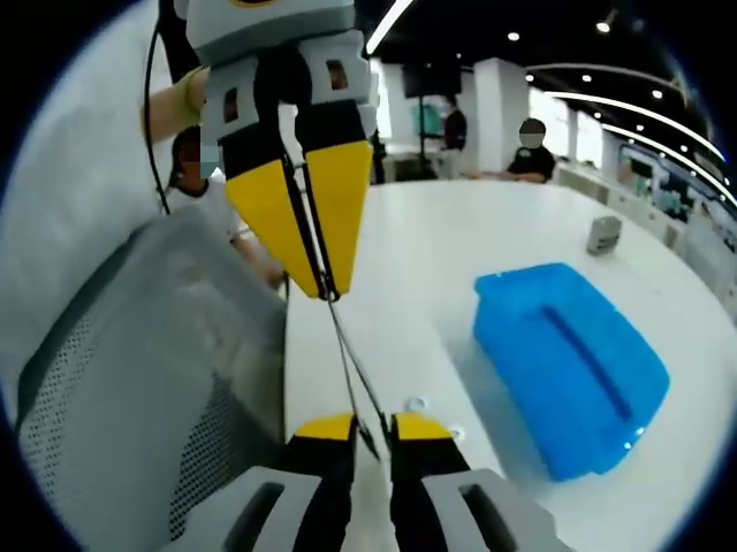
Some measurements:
As for the thin tweezers located at column 348, row 362 and pixel column 498, row 460, the farther away is the thin tweezers located at column 348, row 362.
Pixel column 518, row 319 appears at a camera distance of 20.5 centimeters.
In camera coordinates, pixel column 392, row 303 has a depth of 24.6 centimeters.
